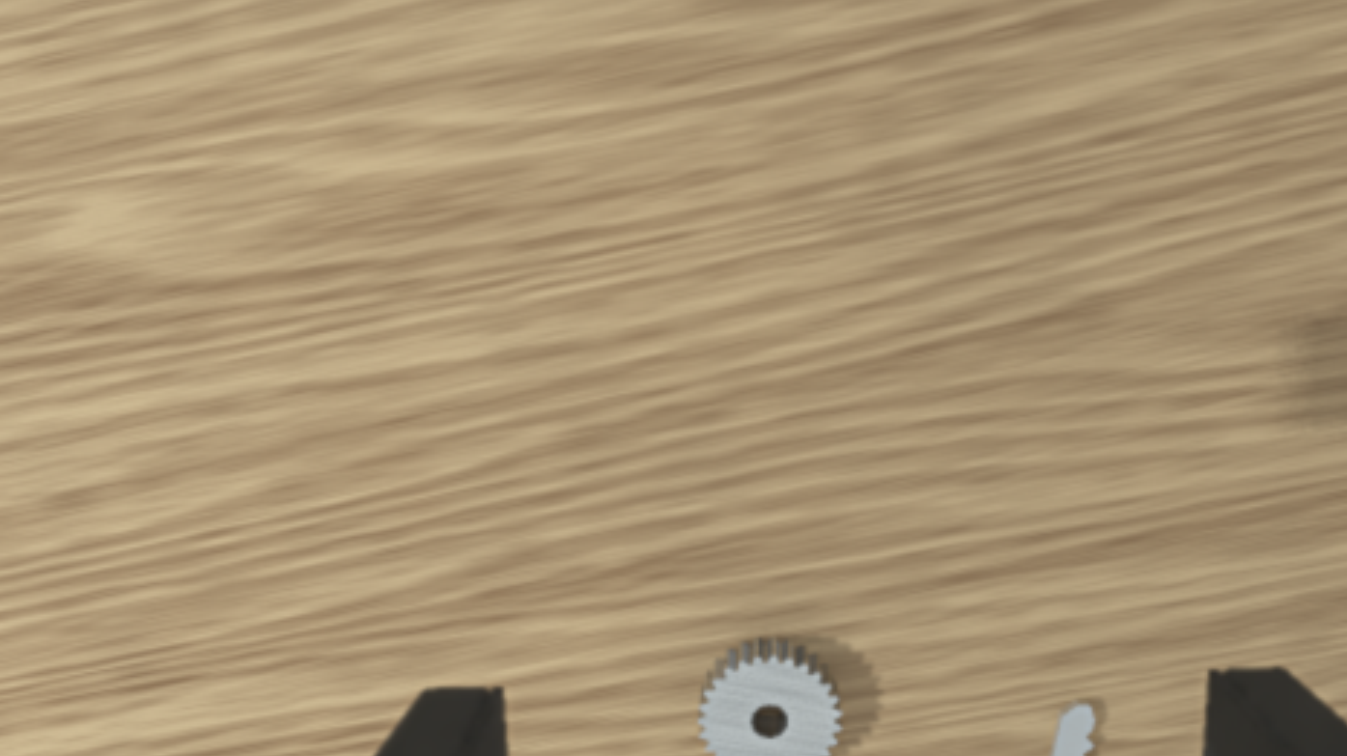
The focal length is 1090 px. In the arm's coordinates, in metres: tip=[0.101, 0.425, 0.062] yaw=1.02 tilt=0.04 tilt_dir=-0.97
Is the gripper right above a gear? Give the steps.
Gear: at (760, 734)
Where the gripper would land: (817, 445)
Error right in the picture ≈ -0.012 m
Error up in the picture ≈ -0.057 m
Picture right, in the arm's axes = (cos(yaw), sin(yaw)) = (cos(1.02), sin(1.02)) = (0.523, 0.852)
Picture up, in the arm's axes = (-sin(yaw), cos(yaw)) = (-0.852, 0.523)
Move = error right · picture right + error up · picture up = -0.012 · (0.523, 0.852) + (-0.057) · (-0.852, 0.523) = (0.042, -0.040) m
Goal = tip + move = (0.101, 0.425) + (0.042, -0.040) = (0.143, 0.385) m
Length of the move = √(0.042² + (-0.040)²) = 0.058 m
Lined up (within 0.02 m)? 0.058 ≥ 0.02, so no
